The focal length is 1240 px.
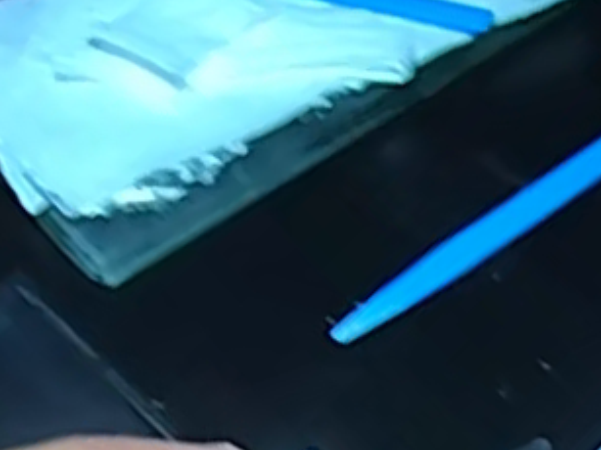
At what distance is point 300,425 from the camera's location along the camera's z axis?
0.956 feet

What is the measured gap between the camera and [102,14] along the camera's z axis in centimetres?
37.8

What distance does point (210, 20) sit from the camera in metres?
0.372

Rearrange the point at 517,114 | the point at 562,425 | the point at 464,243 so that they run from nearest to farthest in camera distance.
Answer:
the point at 562,425
the point at 464,243
the point at 517,114

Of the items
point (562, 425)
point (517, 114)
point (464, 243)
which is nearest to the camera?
point (562, 425)

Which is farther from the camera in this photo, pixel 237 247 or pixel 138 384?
pixel 237 247

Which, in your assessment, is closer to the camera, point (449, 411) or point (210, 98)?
point (449, 411)

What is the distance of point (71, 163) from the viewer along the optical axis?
344 millimetres

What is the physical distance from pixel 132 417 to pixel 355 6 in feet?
0.494

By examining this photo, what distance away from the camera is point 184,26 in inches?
14.63

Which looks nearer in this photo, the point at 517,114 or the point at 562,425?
the point at 562,425

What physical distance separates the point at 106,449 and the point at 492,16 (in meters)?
0.251

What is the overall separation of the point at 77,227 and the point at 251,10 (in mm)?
88

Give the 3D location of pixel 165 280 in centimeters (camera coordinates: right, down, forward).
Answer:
(-3.6, 1.5, 33.3)

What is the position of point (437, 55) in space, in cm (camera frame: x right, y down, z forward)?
(4.1, -5.0, 36.7)

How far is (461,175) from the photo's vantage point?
35.1 cm

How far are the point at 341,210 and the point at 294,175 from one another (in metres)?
0.018

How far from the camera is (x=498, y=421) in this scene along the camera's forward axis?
0.961 feet

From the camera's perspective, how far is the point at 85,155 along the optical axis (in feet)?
1.133

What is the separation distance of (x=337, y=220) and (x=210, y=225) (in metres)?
0.035

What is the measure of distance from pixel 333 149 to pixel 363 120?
13mm

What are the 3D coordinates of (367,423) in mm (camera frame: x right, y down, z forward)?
(16, 47, 292)

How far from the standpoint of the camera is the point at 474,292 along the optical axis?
12.57 inches
